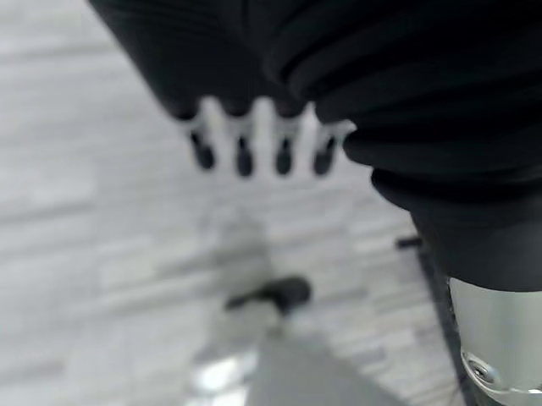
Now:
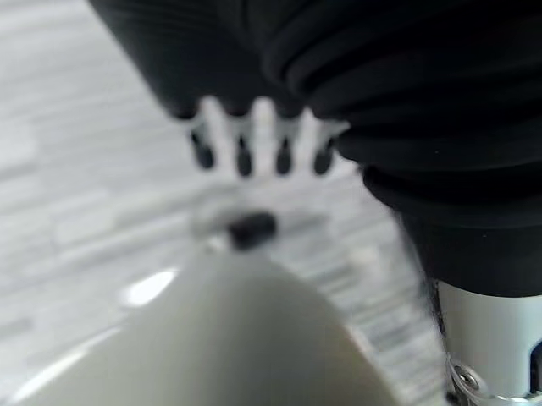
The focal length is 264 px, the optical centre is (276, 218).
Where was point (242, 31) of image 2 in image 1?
on the gripper
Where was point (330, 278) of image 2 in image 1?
[363, 356]
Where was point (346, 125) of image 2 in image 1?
on the gripper
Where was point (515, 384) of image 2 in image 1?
moved
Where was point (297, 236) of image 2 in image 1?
[333, 306]
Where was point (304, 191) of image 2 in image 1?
[344, 258]
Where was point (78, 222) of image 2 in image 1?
[123, 267]
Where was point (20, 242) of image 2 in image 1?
[67, 281]
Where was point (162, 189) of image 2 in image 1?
[206, 242]
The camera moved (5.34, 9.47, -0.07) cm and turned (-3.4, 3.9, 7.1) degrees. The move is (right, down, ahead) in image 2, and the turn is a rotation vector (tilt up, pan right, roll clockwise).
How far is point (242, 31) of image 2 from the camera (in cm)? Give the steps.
Match in image 1: it moves with the camera, so can't triangulate
Depth by eye ≈ 7.2 cm
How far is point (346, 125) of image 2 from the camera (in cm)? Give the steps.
Match in image 1: it moves with the camera, so can't triangulate
Depth by eye ≈ 8.1 cm
